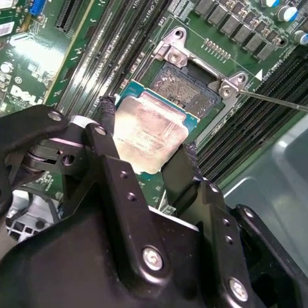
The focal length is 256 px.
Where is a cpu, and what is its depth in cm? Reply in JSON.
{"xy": [146, 127], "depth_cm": 14.0}
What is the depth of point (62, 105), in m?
0.195
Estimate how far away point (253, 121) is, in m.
0.198
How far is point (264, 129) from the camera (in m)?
0.203
